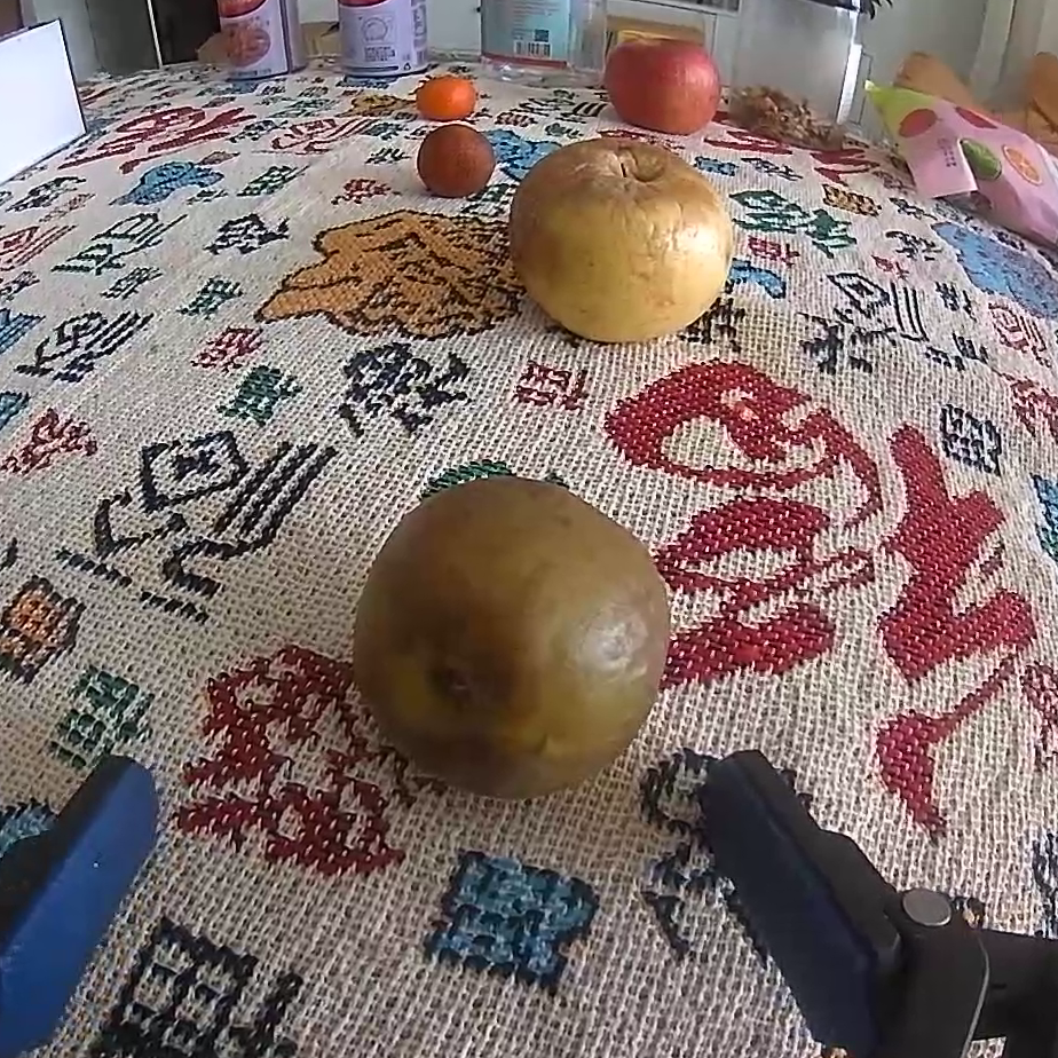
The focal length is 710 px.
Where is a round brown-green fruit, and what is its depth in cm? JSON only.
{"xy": [514, 616], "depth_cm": 9.1}
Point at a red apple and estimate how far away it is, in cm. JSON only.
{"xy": [660, 84], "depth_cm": 30.7}
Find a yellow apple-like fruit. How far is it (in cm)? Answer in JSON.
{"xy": [622, 238], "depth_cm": 15.9}
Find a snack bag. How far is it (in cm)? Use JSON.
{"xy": [960, 151], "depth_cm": 26.6}
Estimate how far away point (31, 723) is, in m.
0.126
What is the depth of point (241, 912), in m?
0.104
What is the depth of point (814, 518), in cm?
15.1
